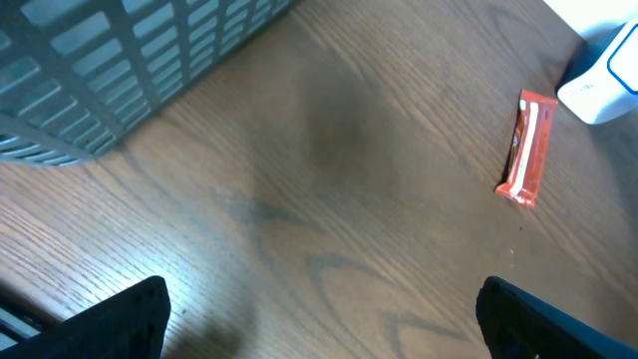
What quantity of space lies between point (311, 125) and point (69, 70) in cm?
24.3

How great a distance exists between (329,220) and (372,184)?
0.07 meters

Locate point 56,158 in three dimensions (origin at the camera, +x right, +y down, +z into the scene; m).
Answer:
(-0.193, -0.016, 0.233)

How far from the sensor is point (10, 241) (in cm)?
27.7

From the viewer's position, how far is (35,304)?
10.80 inches

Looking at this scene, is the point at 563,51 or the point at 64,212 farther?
the point at 563,51

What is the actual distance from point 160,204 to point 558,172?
0.53 meters

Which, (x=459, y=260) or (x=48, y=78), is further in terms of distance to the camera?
(x=459, y=260)

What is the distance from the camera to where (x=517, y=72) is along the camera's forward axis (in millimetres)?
484

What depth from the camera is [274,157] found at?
0.35 m

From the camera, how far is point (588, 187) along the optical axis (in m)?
0.48

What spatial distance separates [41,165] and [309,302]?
0.864 feet

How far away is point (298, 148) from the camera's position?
0.36 meters

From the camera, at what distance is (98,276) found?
0.29m

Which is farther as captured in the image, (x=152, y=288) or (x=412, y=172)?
(x=412, y=172)

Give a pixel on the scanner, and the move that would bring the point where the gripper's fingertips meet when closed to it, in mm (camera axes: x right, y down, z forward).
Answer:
(608, 81), offset (402, -171, 352)

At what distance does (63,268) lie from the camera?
0.932ft

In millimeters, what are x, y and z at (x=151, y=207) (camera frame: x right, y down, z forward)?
(-165, 27, 312)
